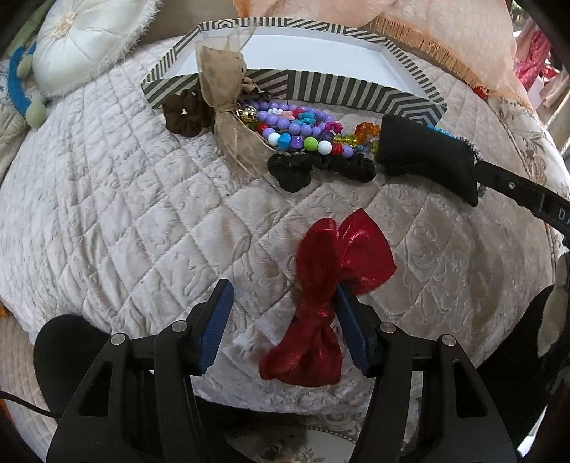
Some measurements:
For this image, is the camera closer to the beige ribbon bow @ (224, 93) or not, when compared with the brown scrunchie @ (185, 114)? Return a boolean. True
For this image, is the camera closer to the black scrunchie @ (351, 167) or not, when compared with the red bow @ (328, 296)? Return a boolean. False
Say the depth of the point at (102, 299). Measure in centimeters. Close to 11.3 cm.
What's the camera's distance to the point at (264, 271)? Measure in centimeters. It's about 12.6 cm away.
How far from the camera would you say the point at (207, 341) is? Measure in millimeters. The depth is 74 mm.
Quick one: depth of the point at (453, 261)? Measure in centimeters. It's about 13.2 cm away.
